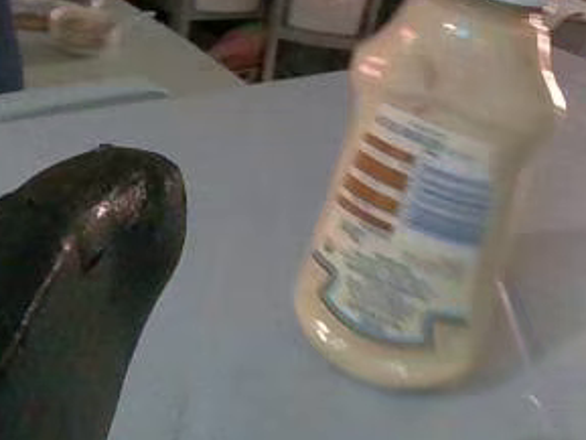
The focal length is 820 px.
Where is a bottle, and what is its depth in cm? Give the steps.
Position in the image: (455, 96)
Opposite edges: (352, 119), (519, 175)
Apparent size = sqrt((519 - 352)^2 + (175 - 119)^2) = 176 px
True size: about 4.7 cm
Depth = focal length * true size / apparent size = 820 * 4.7 / 176 = 21.9 cm
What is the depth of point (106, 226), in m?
0.081
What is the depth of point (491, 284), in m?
0.229
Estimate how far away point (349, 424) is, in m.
0.237
